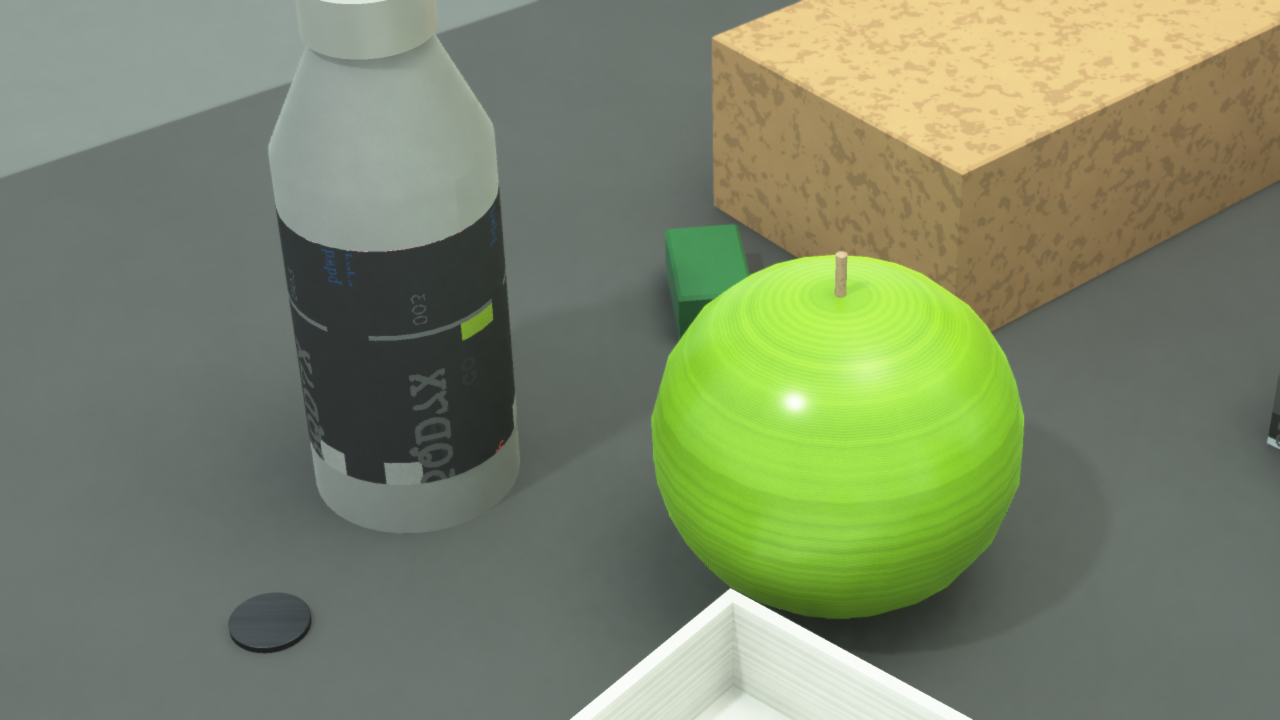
From where this photo was taken, how far away is the coin at <270, 622>, in inches?
I'd say 20.0 in.
what is distance between the coin at <270, 622> and the spot at pixel <183, 207>
In inches, please.
Around 7.6 in, point to point.
Which of the block at <702, 267> and the bottle at <395, 270> is the camera farther from?
The block, I'd say.
Please estimate how far the bottle at <395, 270> lies from the block at <702, 267>. In inches, please.
Just about 5.1 in.
